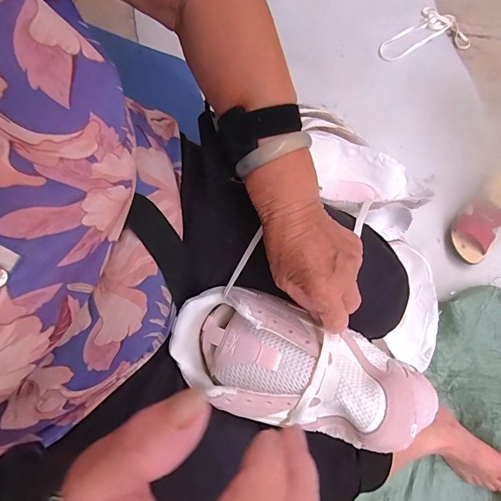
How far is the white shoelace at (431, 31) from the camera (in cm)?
98.1
